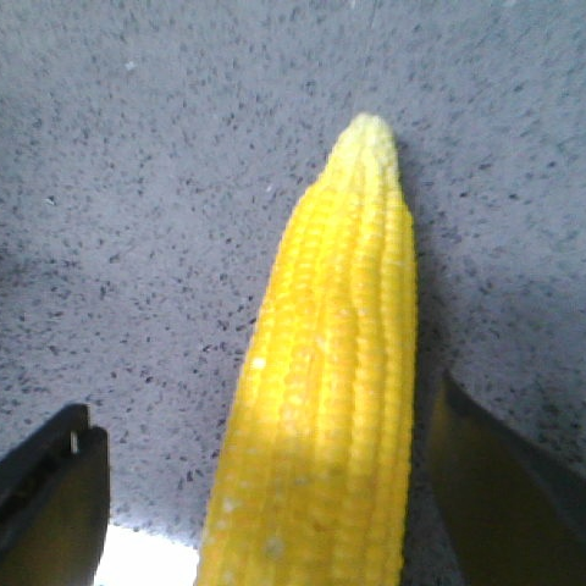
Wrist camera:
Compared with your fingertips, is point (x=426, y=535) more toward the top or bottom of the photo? bottom
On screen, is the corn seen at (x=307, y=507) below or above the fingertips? below
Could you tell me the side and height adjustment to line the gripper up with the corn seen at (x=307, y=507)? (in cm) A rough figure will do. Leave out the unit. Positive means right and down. (1, 3)
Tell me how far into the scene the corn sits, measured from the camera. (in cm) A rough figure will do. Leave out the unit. 14
